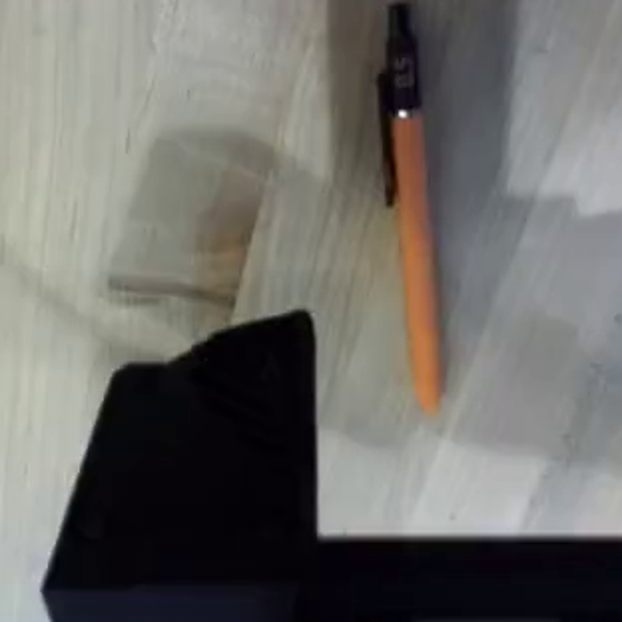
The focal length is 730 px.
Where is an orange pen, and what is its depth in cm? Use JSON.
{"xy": [395, 82], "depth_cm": 22.7}
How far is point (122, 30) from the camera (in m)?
0.229
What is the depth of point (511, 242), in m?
0.257
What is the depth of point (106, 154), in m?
0.243
